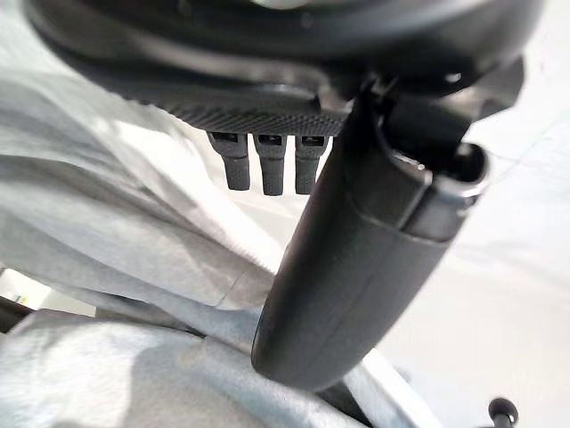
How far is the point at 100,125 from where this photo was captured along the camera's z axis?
99 mm

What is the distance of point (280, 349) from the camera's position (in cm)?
9.6

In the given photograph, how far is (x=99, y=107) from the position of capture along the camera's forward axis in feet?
0.328

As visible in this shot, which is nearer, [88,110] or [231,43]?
[231,43]

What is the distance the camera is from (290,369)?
0.099 m

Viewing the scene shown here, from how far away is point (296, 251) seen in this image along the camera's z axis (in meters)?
0.080

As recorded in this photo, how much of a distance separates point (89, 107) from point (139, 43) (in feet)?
0.231

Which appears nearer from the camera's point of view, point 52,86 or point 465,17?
point 465,17

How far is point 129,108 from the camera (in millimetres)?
103

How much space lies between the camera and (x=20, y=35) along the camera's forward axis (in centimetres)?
8.8

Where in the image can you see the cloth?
[134, 267]

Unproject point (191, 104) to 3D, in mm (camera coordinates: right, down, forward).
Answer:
(-24, -27, 61)

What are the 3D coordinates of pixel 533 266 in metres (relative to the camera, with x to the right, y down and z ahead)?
(0.533, 0.095, 0.611)

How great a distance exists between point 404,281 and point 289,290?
0.110ft

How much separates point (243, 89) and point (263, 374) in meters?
0.101

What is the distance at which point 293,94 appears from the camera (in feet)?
0.190

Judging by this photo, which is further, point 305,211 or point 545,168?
point 545,168

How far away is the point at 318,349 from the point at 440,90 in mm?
80
